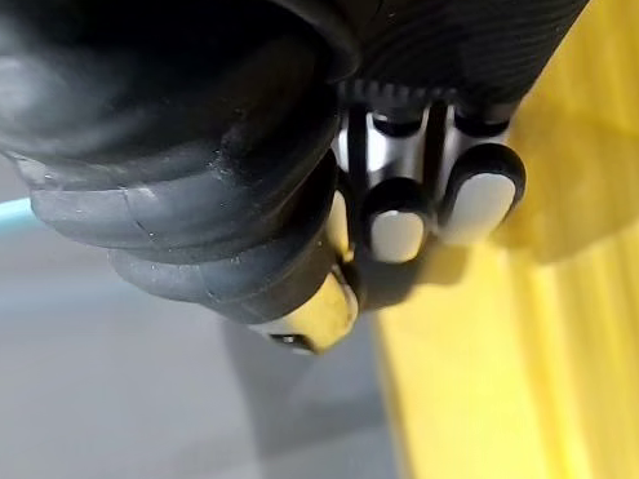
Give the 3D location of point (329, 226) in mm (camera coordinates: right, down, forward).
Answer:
(3, -3, 99)

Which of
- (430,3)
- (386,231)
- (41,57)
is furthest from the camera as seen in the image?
(386,231)

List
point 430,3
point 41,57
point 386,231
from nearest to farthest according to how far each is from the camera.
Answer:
point 41,57 → point 430,3 → point 386,231

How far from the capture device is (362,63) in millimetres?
87

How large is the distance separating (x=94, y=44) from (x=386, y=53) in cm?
5.6

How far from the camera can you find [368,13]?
0.222 ft

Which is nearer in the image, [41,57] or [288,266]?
[41,57]

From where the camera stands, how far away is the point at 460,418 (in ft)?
0.506

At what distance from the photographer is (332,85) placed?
0.080 meters

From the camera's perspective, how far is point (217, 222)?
0.066 meters

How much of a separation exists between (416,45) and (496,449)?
0.514 ft

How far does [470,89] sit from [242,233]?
6.8 centimetres

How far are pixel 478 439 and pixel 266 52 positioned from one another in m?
0.166

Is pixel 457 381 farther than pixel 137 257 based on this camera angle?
Yes

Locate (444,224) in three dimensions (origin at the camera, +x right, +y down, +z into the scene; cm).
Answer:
(4.0, -0.5, 12.4)

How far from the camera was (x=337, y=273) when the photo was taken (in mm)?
107

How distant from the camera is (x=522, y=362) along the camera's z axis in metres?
0.140

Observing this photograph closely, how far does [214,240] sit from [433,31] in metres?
0.059

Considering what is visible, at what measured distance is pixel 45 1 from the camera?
0.044 m

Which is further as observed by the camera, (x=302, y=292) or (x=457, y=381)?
(x=457, y=381)

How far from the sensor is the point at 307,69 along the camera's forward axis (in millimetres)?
65

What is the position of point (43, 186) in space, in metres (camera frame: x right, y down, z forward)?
(-0.046, -0.009, 0.066)

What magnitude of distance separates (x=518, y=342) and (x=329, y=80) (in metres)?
0.128
